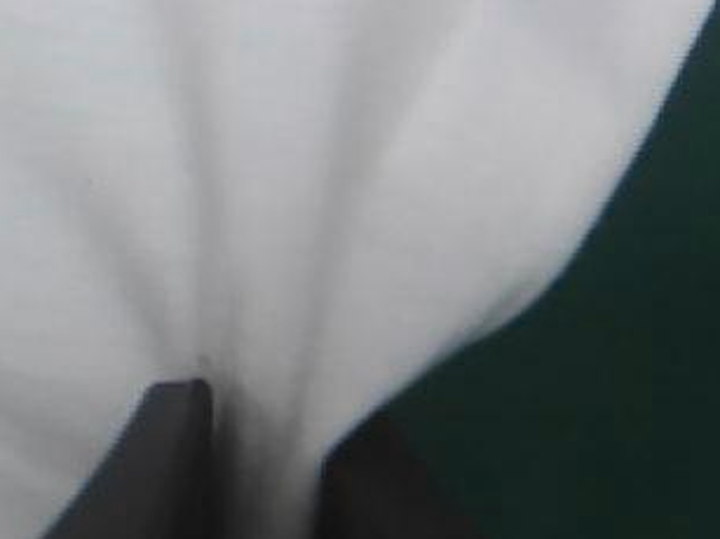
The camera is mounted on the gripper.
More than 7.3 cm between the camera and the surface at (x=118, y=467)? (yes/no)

Yes

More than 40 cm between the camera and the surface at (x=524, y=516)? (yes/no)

No

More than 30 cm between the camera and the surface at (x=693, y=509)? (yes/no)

No

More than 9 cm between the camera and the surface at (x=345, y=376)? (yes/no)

Yes

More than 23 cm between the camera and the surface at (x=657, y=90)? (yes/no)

No

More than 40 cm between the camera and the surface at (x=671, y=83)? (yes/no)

No

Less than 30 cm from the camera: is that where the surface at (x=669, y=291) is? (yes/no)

Yes

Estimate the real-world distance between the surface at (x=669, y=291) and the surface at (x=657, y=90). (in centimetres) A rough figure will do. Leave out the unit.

3

